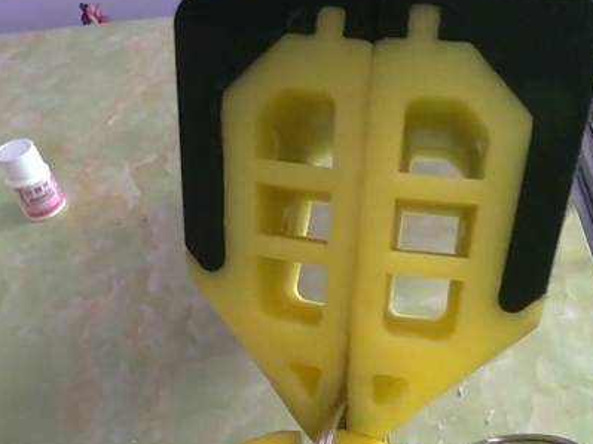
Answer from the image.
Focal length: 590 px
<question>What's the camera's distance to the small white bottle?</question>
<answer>Around 394 mm.</answer>
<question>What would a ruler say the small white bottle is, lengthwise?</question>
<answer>Around 57 mm.</answer>
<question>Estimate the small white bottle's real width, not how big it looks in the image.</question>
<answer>Around 27 mm.</answer>
